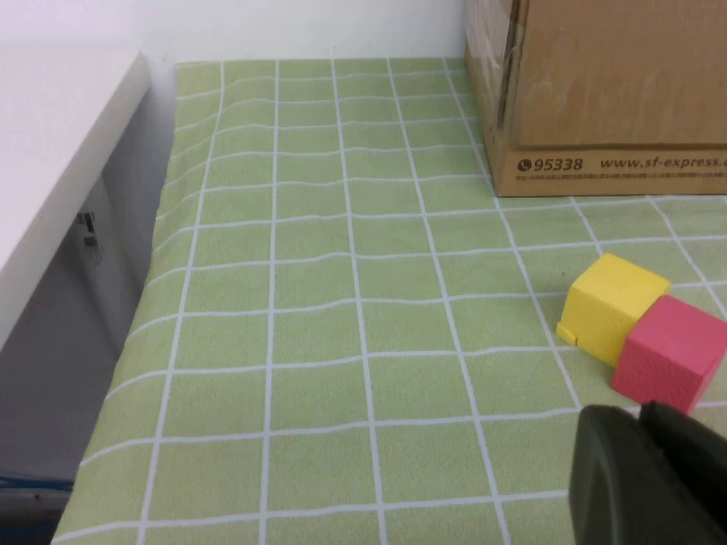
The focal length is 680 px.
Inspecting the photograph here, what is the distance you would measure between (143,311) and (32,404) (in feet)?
1.21

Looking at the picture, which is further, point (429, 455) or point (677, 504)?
point (429, 455)

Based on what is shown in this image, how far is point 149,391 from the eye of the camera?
33.2 cm

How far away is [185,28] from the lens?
1.953ft

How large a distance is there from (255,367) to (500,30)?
246 millimetres

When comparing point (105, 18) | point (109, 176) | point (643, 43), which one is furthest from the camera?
point (109, 176)

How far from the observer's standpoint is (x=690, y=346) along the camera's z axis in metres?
0.31

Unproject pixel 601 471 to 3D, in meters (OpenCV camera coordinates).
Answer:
(0.034, 0.027, 0.096)

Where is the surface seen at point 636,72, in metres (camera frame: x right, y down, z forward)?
(0.155, -0.118, 0.387)

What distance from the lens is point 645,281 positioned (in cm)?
33.9

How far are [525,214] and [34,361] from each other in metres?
0.48

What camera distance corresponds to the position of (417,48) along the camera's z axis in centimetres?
60.9

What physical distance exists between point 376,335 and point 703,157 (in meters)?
0.24

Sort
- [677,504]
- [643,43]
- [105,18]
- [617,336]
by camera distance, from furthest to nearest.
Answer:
[105,18], [643,43], [617,336], [677,504]

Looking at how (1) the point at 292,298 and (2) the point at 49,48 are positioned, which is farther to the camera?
(2) the point at 49,48

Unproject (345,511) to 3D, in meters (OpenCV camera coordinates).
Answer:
(-0.006, 0.095, 0.283)

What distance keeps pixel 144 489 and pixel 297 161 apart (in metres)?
0.27

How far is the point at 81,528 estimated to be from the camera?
0.28 m

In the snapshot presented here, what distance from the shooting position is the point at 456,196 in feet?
1.49

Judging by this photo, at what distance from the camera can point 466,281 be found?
0.39 metres

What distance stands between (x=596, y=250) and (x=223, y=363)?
229 mm

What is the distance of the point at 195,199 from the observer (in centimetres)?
45.6

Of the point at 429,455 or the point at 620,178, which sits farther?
the point at 620,178
